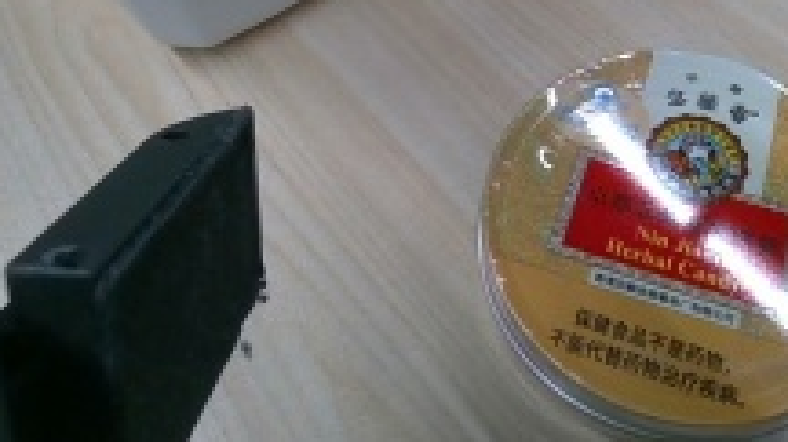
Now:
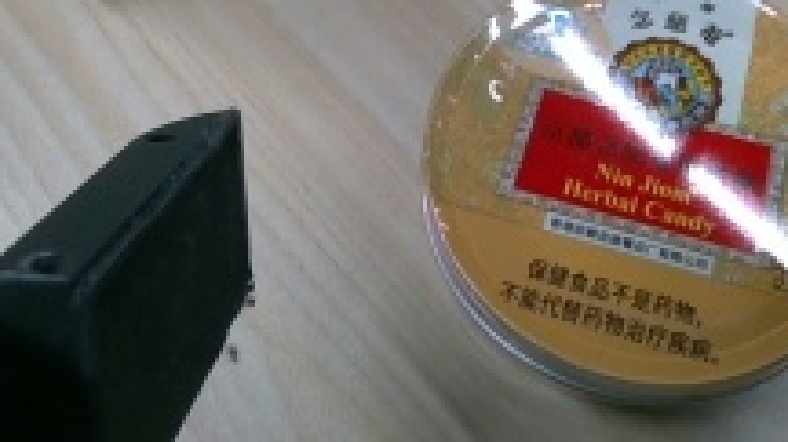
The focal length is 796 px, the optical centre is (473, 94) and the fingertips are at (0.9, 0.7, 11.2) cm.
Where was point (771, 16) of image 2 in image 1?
out of view
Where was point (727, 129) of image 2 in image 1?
[753, 199]
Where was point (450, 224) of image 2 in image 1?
[507, 276]
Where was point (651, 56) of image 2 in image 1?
[684, 131]
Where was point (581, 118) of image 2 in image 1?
[623, 185]
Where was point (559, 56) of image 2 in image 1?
[604, 129]
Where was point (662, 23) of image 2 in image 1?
[694, 102]
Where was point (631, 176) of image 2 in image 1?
[666, 238]
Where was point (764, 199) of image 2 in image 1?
[785, 262]
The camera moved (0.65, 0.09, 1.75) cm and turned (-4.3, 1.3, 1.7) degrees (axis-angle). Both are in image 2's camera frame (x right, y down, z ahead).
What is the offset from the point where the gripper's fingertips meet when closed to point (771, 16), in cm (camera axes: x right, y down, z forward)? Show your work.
Match in image 1: out of view, so can't triangulate
Depth by eye ≈ 13.4 cm
Right of the camera = (x - centre x) × depth / focal length = (771 - 473) × 13.4 / 796 = 5.0 cm
Down from the camera = (y - centre y) × depth / focal length = (16 - 94) × 13.4 / 796 = -1.3 cm
From the fingertips = (right, down, depth) - fingertips = (5.0, -1.3, 13.4) - (0.9, 0.7, 11.2) = (4.1, -2.0, 2.2) cm
Between the fingers? no
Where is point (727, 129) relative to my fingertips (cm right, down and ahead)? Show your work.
Match in image 1: (753, 199)
Lens distortion: small
With the camera's turn undone = (753, 199) rotated by (4.3, -1.3, -1.7) degrees = (733, 130)
Disparity in x = 733 - 727 = 6 px, too small to triangulate
Depth by eye ≈ 12.4 cm
Right of the camera = (x - centre x) × depth / focal length = (727 - 473) × 12.4 / 796 = 4.0 cm
Down from the camera = (y - centre y) × depth / focal length = (129 - 94) × 12.4 / 796 = 0.5 cm
From the fingertips = (right, down, depth) - fingertips = (4.0, 0.5, 12.4) - (0.9, 0.7, 11.2) = (3.1, -0.2, 1.2) cm
Between the fingers? maybe
